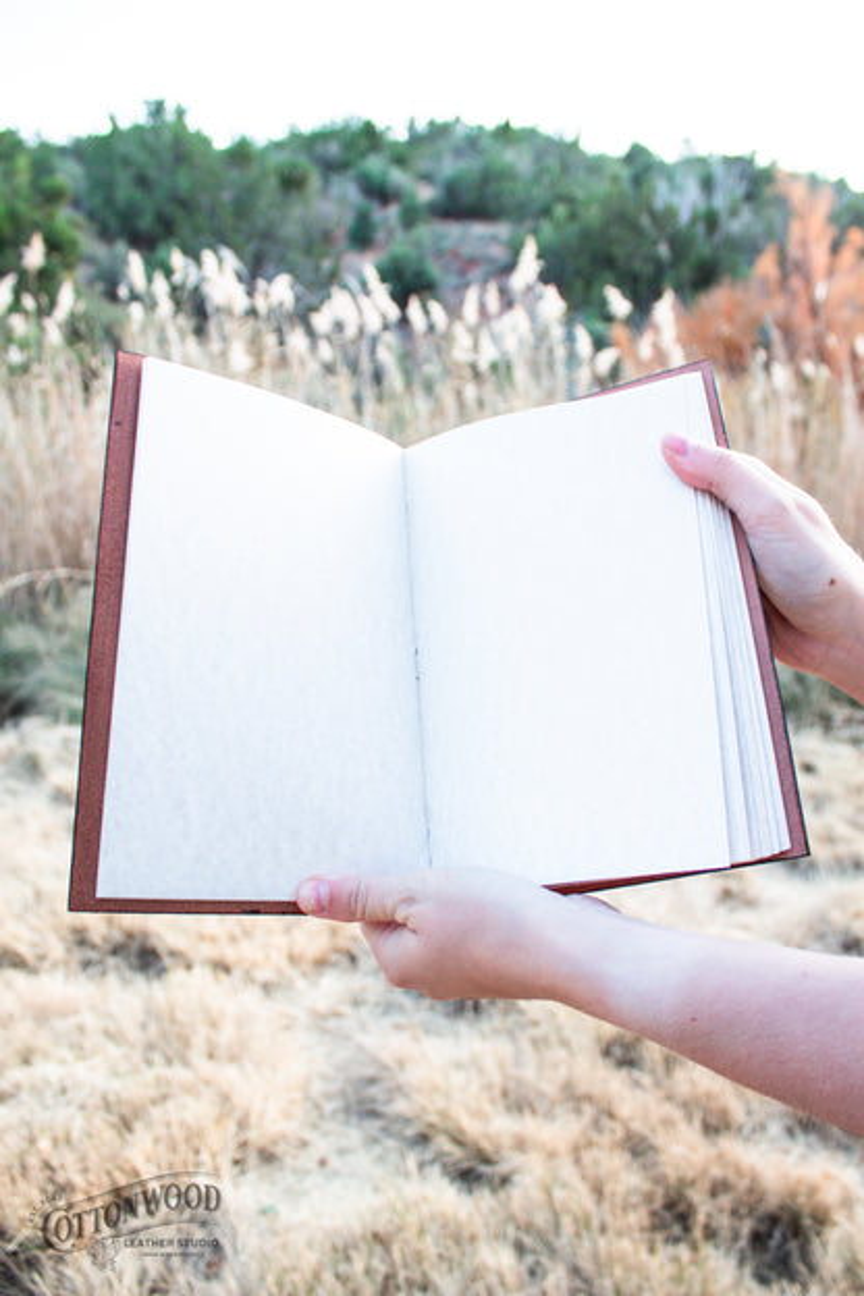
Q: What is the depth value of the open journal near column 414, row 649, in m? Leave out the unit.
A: 0.646
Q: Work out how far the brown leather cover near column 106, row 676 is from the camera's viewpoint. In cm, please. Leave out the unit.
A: 57.7
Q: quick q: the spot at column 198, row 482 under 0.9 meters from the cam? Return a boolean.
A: true
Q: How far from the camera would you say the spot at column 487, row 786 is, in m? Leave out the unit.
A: 0.605
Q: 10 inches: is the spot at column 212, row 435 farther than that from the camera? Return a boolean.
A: true
